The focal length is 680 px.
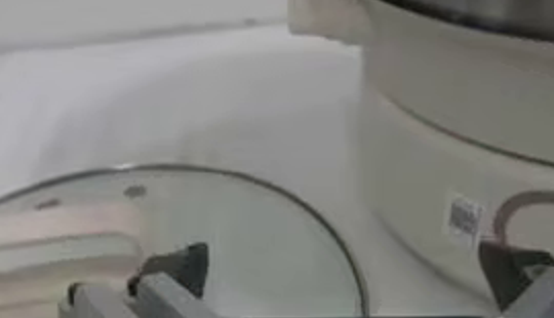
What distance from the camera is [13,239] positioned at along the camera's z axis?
0.307 m

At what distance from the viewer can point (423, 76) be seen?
298mm

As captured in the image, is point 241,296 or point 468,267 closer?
point 468,267

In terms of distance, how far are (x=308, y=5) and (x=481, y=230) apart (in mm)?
142

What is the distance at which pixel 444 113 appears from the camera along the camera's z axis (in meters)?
0.299

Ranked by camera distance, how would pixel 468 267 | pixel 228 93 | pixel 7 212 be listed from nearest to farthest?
1. pixel 468 267
2. pixel 7 212
3. pixel 228 93

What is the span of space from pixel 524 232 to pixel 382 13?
11.5 centimetres

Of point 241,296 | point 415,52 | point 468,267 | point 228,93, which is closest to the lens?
point 415,52

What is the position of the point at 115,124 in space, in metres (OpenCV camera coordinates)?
(-0.124, -0.028, 0.530)

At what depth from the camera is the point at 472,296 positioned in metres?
0.341

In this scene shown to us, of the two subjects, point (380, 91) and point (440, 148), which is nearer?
point (440, 148)

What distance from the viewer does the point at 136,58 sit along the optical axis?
640 mm

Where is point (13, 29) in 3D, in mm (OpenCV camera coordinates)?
(-260, -129, 670)

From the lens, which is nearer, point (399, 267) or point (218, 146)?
point (399, 267)

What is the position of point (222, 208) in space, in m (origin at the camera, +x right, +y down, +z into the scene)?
(-0.033, 0.029, 0.420)

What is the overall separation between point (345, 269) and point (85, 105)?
11.70 inches

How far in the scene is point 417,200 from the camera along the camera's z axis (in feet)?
1.105

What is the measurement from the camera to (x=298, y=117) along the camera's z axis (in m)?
0.513

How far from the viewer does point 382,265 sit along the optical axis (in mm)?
368

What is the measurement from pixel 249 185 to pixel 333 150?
69 millimetres

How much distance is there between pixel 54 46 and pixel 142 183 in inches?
11.92

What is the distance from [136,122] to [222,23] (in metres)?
0.192

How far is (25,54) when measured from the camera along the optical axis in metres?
0.668
